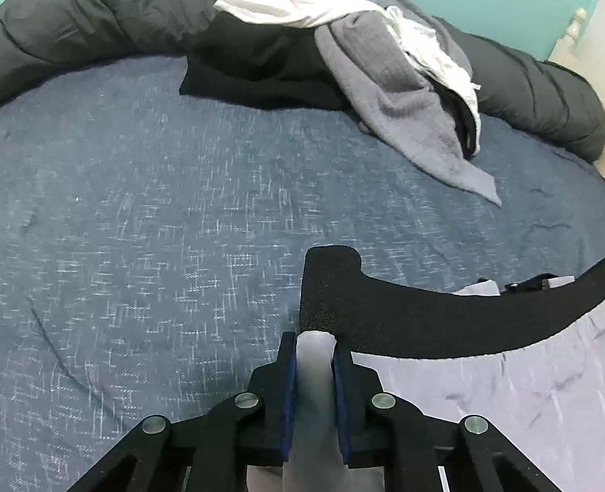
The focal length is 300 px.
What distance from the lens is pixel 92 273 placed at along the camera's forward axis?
18.2 centimetres

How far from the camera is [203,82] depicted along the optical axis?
1.082ft

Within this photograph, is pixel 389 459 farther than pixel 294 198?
No

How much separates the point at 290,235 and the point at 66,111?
351 millimetres

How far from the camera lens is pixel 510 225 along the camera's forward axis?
0.34 m

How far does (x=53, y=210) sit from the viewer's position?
20.3 cm

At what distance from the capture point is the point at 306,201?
26.9 cm

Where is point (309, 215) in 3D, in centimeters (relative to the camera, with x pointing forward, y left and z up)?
(25.9, -0.6, 2.5)

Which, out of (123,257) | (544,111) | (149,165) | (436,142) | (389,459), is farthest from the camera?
(544,111)

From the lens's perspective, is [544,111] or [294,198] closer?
[294,198]

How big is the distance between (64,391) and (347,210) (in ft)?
0.87

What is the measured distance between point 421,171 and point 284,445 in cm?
36.1

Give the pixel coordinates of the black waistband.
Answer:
(459, 318)

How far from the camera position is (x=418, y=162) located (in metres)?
0.37

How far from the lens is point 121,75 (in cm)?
35.7

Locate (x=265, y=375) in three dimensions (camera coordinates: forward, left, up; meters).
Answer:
(0.089, 0.012, -0.040)

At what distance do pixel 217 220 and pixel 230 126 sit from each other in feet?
0.46

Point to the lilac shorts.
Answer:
(523, 413)

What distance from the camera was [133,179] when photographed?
0.795 feet

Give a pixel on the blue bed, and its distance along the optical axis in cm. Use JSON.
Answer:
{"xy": [162, 239], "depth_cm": 21.2}
